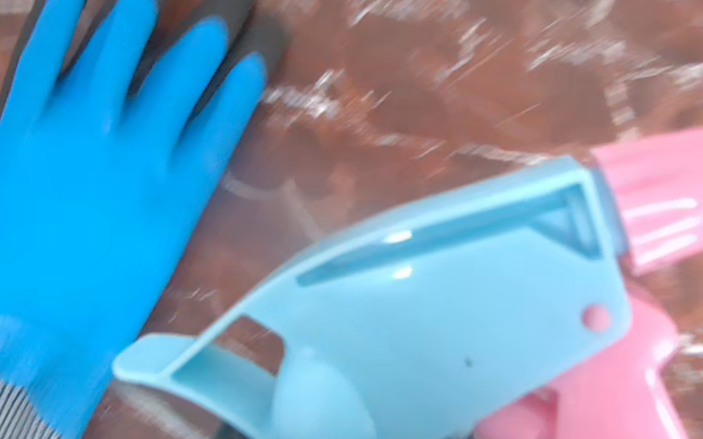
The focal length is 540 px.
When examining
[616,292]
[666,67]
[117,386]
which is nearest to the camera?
[616,292]

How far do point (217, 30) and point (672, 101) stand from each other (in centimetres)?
21.9

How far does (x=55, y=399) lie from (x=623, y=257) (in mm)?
214

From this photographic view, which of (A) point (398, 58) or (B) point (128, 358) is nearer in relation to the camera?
(B) point (128, 358)

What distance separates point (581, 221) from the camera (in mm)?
67

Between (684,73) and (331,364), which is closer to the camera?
(331,364)

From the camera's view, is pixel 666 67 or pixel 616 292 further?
pixel 666 67

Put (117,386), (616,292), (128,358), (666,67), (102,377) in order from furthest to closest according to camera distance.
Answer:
(666,67), (117,386), (102,377), (128,358), (616,292)

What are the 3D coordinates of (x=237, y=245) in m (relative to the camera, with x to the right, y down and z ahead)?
(-0.051, 0.010, 0.244)

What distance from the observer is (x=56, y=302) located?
21.7cm

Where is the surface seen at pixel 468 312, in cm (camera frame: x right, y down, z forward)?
(1.5, 1.1, 7.1)

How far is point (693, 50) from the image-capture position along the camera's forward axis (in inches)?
10.36

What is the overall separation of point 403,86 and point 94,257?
0.494ft

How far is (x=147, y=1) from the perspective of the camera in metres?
0.21

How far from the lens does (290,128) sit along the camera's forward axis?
24.7 cm

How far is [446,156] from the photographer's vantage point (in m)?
0.25

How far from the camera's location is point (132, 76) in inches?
8.64

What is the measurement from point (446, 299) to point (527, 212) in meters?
0.01

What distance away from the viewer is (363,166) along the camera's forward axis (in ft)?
0.82

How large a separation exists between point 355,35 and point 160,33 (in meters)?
0.09

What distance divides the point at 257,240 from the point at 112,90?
0.280 ft

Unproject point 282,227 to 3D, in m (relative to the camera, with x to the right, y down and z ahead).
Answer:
(-0.031, 0.002, 0.246)

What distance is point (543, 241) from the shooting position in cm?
6.7
